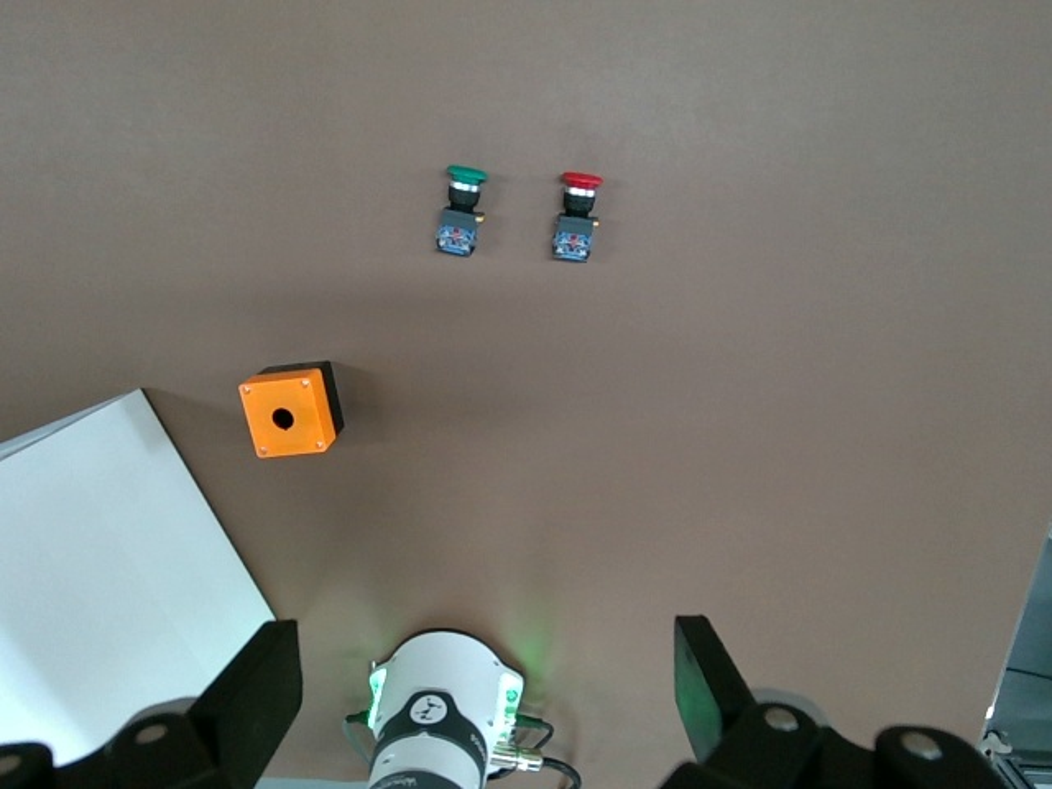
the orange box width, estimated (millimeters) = 88
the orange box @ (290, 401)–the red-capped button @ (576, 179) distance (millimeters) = 344
